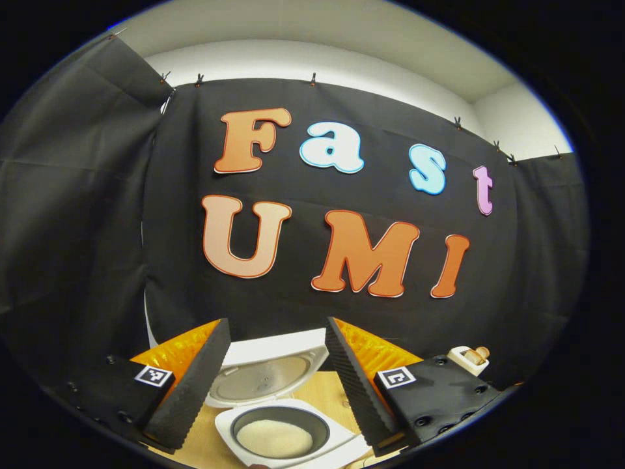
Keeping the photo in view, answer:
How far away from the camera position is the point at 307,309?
68.0cm

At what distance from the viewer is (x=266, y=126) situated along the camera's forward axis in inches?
26.09

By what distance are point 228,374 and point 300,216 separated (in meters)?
0.553

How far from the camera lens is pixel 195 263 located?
25.95 inches

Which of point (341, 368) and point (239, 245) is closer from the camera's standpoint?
point (341, 368)

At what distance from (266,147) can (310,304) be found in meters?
0.641

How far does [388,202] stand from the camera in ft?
2.324

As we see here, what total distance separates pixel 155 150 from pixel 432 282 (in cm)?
126.7

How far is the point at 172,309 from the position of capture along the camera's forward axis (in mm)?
643

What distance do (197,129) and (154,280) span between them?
0.706 m

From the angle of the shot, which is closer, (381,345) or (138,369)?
(138,369)

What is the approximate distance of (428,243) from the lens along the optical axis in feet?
2.384

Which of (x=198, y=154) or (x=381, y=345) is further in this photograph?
(x=198, y=154)

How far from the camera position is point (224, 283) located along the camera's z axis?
0.653 metres

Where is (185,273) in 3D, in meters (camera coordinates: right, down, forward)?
(-0.466, 0.166, 0.654)

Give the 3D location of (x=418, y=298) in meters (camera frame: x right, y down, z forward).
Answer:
(0.435, 0.283, 0.724)

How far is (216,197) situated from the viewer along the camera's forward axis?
25.38 inches

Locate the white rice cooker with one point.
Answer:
[288, 430]
